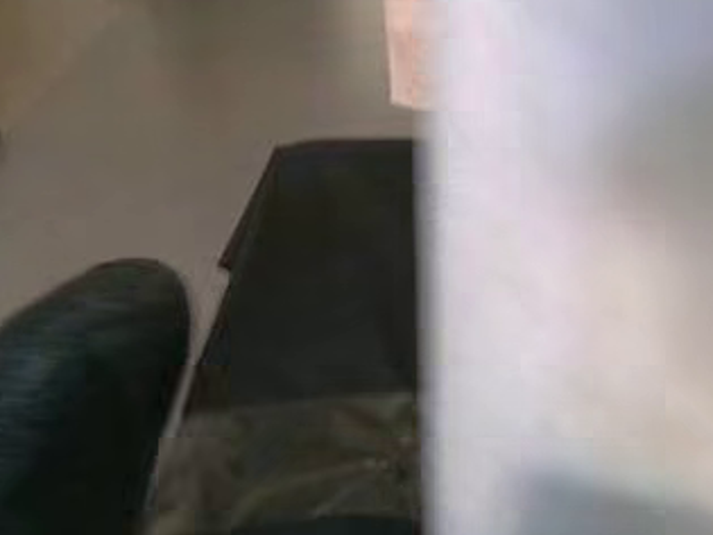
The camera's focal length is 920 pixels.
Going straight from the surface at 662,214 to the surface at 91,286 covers six centimetres.
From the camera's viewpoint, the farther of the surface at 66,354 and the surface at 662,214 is the surface at 66,354.
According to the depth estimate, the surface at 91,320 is eight centimetres from the camera.
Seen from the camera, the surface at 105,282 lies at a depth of nine centimetres.
